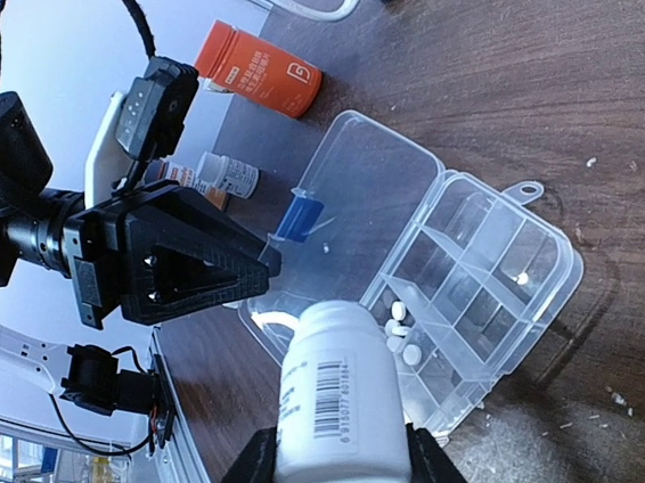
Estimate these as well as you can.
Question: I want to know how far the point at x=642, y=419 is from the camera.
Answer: Around 7.0 centimeters.

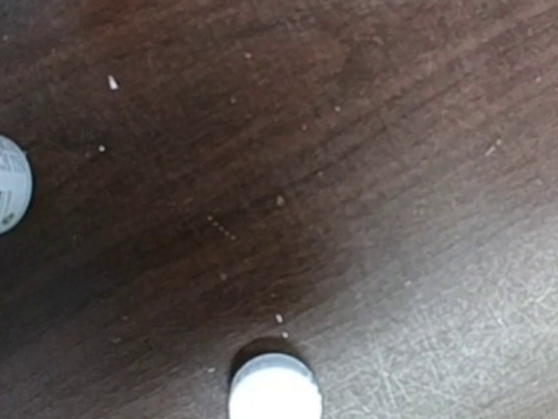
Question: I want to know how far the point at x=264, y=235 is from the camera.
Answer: Around 17.2 centimeters.

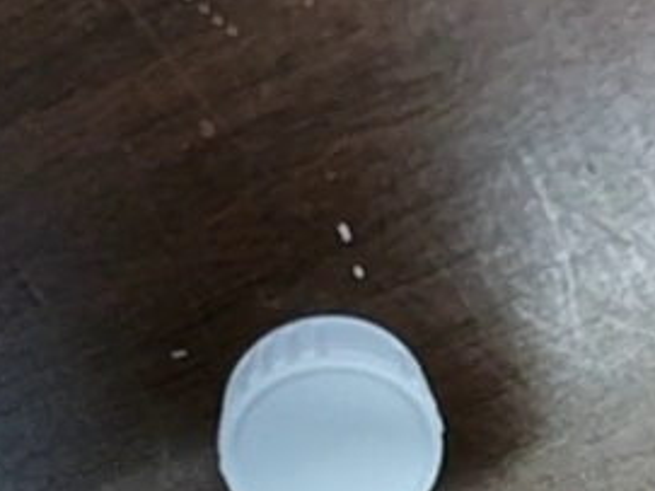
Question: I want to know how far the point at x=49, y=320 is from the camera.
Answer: Around 11.0 centimeters.

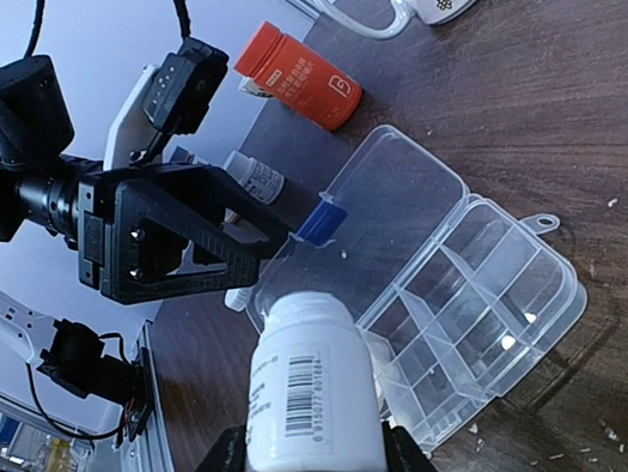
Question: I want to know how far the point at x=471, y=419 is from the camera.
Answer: Around 12.3 centimeters.

